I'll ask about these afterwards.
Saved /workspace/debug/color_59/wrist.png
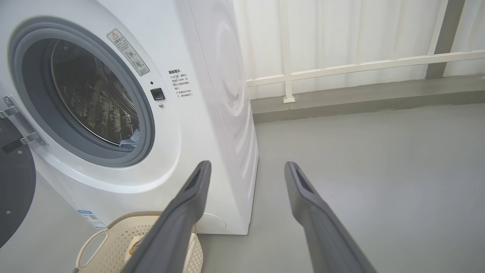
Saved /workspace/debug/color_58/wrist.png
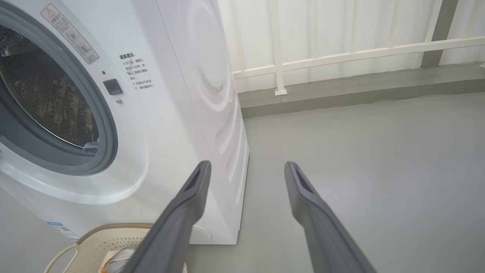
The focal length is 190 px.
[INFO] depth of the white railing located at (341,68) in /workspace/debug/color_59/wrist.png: 1086 mm.
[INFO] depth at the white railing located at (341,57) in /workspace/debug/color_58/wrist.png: 1016 mm.
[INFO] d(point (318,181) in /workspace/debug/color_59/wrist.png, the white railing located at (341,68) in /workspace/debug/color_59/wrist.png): 775 mm.
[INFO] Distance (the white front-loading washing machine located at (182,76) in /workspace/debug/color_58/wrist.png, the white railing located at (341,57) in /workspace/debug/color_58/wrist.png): 1057 mm.
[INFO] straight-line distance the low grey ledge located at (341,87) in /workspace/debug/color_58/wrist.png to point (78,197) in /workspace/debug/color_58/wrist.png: 1245 mm.
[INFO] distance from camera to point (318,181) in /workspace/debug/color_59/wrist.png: 704 mm.
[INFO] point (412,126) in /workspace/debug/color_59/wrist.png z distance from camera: 857 mm.
